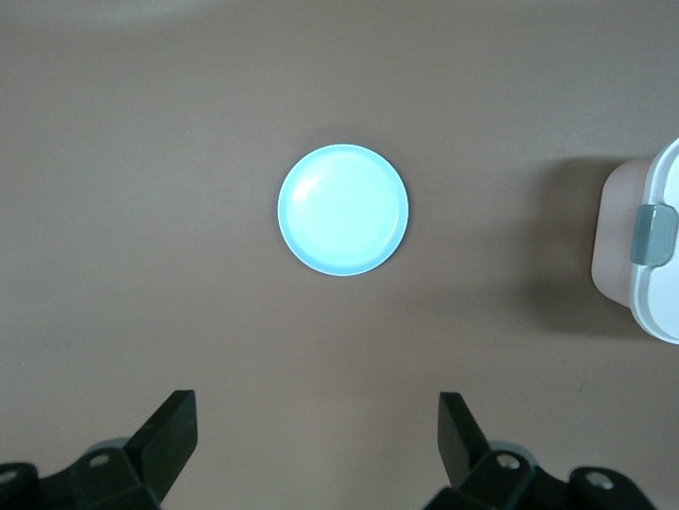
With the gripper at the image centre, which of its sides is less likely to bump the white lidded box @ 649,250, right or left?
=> Left
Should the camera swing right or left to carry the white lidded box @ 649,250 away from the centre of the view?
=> Left
